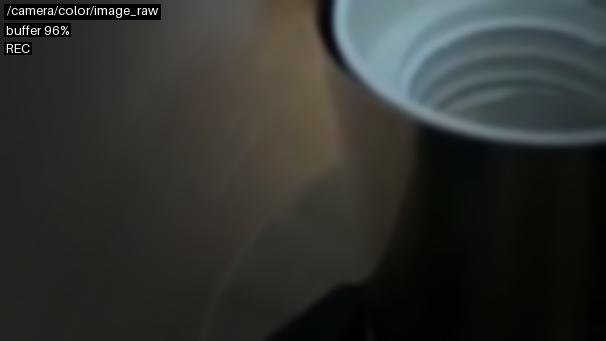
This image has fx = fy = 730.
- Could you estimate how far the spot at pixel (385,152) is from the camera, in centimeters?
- It's 6.9 cm away.
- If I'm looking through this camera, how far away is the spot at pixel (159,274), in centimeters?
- Depth: 15.2 cm.
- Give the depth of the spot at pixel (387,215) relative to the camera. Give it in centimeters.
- Close to 7.6 cm.
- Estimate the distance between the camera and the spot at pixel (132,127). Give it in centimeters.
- About 18.5 cm from the camera.
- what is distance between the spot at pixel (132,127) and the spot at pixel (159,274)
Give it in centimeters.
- Roughly 4.7 cm in a straight line.
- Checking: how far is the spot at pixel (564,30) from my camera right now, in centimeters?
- Approximately 8.1 cm.
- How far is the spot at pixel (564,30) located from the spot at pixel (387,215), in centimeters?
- About 3.0 cm, straight-line.
